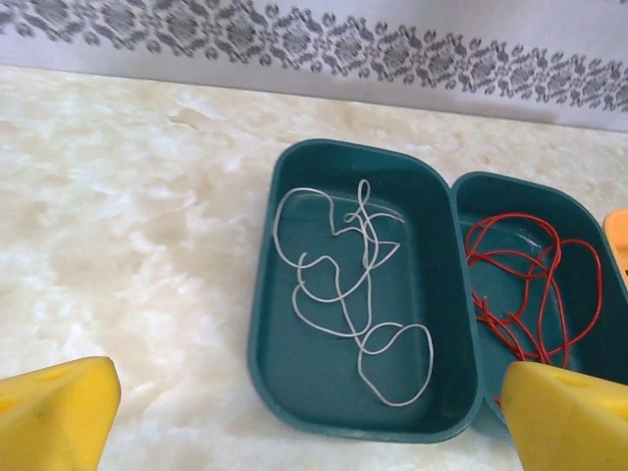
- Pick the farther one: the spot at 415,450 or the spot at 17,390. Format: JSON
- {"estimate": "spot at 415,450"}
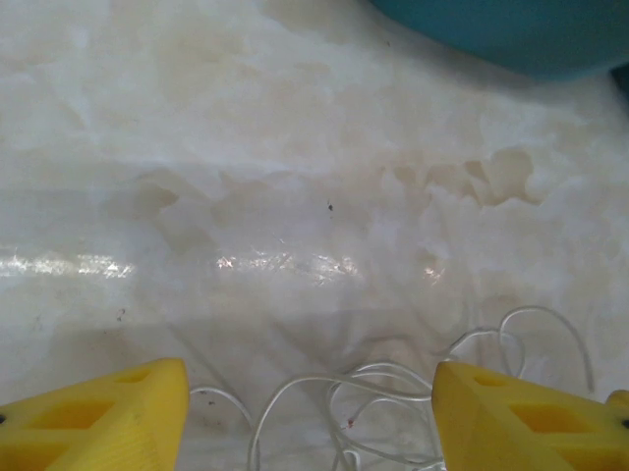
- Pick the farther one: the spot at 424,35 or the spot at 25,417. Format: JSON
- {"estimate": "spot at 424,35"}
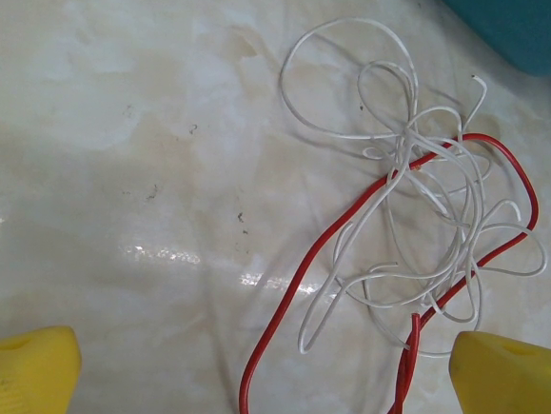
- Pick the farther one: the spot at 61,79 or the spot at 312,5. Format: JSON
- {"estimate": "spot at 312,5"}
